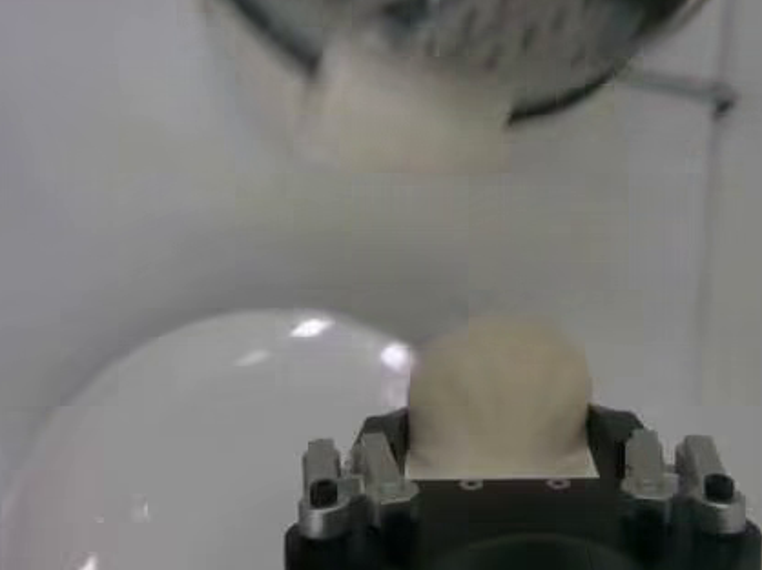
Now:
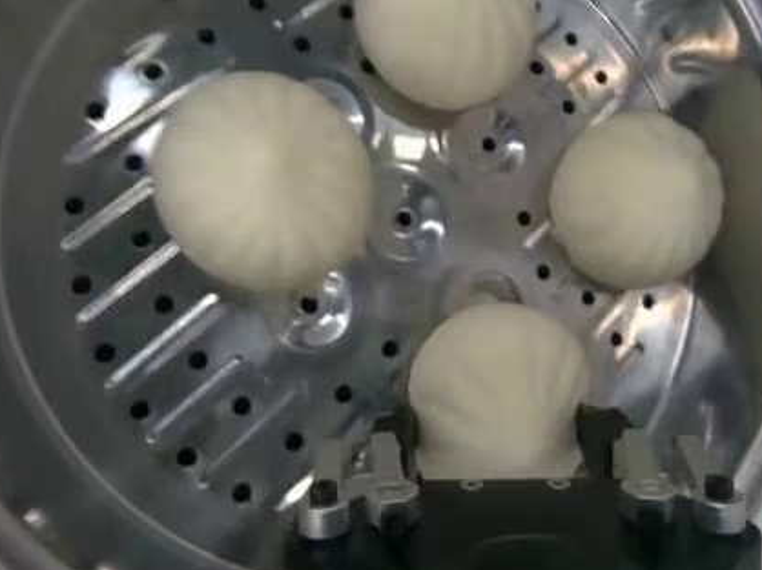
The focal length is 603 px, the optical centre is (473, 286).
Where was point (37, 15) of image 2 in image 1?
out of view
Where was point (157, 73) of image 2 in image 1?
out of view
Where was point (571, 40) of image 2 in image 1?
out of view
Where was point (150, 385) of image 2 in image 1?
out of view
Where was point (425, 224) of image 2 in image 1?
out of view
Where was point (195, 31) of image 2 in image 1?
out of view
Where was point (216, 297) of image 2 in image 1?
out of view
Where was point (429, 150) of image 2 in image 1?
out of view
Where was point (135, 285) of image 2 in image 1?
out of view
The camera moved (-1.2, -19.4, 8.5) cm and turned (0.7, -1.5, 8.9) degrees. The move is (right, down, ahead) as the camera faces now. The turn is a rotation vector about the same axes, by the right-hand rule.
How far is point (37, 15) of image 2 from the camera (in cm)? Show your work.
In image 1: out of view, so can't triangulate
Depth ≈ 20.8 cm
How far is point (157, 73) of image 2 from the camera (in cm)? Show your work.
In image 1: out of view, so can't triangulate
Depth ≈ 22.9 cm
